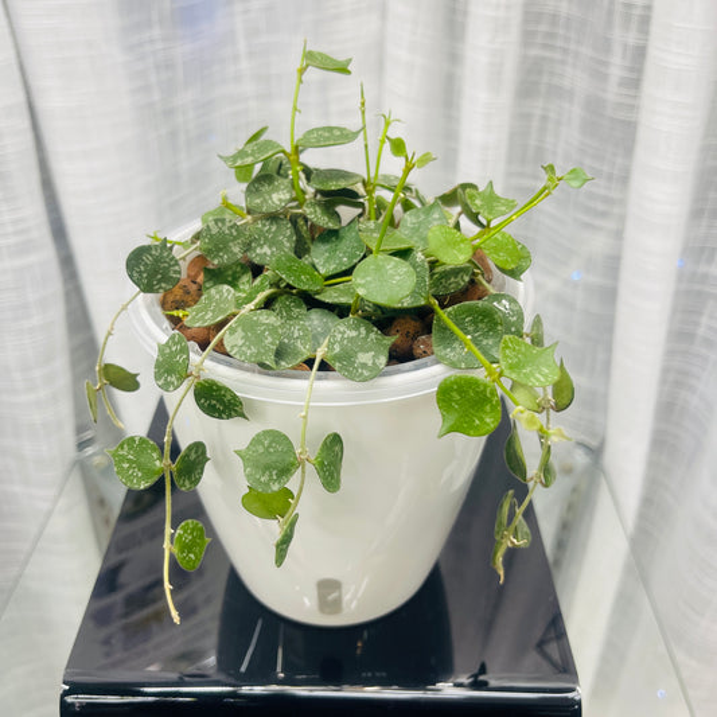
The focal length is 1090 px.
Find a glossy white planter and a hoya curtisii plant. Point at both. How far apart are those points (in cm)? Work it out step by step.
Glossy white planter: at (369, 502), depth ≈ 38.1 cm
Hoya curtisii plant: at (341, 316), depth ≈ 38.8 cm
Difference across the image ≈ 6.6 cm
Depth difference = 38.8 - 38.1 = 0.7 cm
Straight-line distance = sqrt(difference across the image^2 + depth difference^2) = sqrt(6.6^2 + 0.7^2) = 6.6 cm
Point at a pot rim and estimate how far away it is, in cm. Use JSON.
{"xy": [299, 380], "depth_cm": 35.3}
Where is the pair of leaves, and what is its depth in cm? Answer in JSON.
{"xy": [284, 464], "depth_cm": 34.4}
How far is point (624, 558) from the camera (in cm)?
53.4
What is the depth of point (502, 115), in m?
0.544
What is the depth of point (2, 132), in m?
0.543
